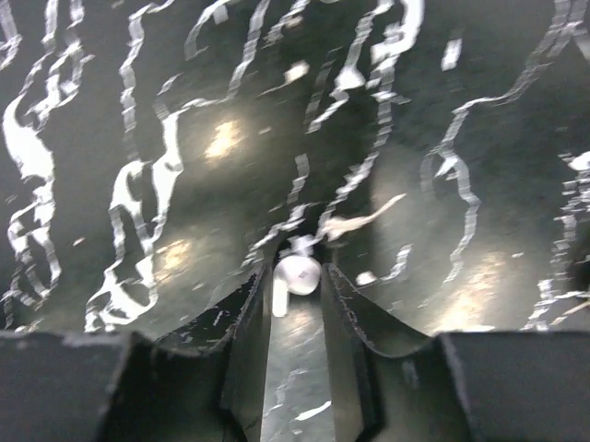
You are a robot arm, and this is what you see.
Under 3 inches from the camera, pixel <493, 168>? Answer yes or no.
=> No.
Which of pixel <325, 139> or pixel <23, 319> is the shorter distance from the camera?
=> pixel <325, 139>
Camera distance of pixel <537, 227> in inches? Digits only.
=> 6
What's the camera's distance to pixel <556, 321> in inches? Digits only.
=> 6
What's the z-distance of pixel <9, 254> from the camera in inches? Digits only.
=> 7
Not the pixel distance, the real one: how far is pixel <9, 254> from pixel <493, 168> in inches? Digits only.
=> 9
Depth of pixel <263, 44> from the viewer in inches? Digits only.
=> 6
